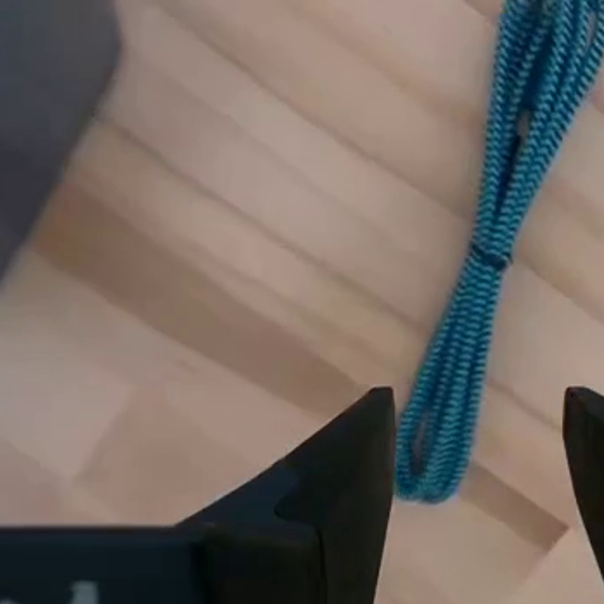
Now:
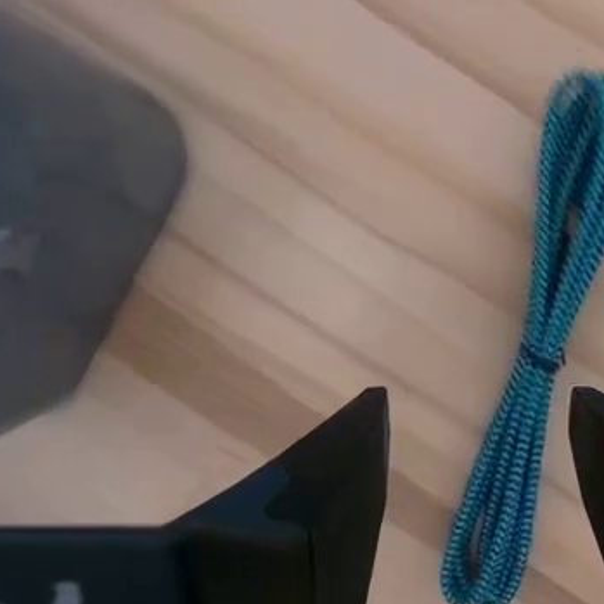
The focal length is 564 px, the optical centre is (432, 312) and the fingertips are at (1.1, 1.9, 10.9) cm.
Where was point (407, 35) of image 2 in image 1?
out of view
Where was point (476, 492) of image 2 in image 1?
[421, 395]
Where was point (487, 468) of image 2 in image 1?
[432, 371]
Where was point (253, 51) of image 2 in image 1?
out of view
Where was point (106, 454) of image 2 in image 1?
[27, 360]
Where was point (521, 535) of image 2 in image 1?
[464, 435]
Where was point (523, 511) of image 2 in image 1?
[466, 412]
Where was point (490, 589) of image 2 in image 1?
[432, 485]
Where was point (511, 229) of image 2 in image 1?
[460, 127]
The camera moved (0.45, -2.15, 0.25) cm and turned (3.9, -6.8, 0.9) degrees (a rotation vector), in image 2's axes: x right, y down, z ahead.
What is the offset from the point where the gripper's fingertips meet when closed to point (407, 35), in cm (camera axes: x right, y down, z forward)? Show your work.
Match in image 1: out of view, so can't triangulate
Depth by eye ≈ 18.3 cm
Right of the camera = (x - centre x) × depth / focal length = (407 - 432) × 18.3 / 564 = -0.8 cm
Down from the camera = (y - centre y) × depth / focal length = (35 - 312) × 18.3 / 564 = -9.0 cm
From the fingertips = (right, down, depth) - fingertips = (-0.8, -9.0, 18.3) - (1.1, 1.9, 10.9) = (-1.9, -10.9, 7.4) cm
If I closed now, would that point be between the fingertips? no
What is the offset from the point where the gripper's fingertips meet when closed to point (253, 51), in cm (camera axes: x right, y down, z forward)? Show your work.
Match in image 1: out of view, so can't triangulate
Depth by eye ≈ 19.0 cm
Right of the camera = (x - centre x) × depth / focal length = (253 - 432) × 19.0 / 564 = -6.0 cm
Down from the camera = (y - centre y) × depth / focal length = (51 - 312) × 19.0 / 564 = -8.8 cm
From the fingertips = (right, down, depth) - fingertips = (-6.0, -8.8, 19.0) - (1.1, 1.9, 10.9) = (-7.1, -10.7, 8.1) cm
If I closed now, would that point be between the fingertips? no
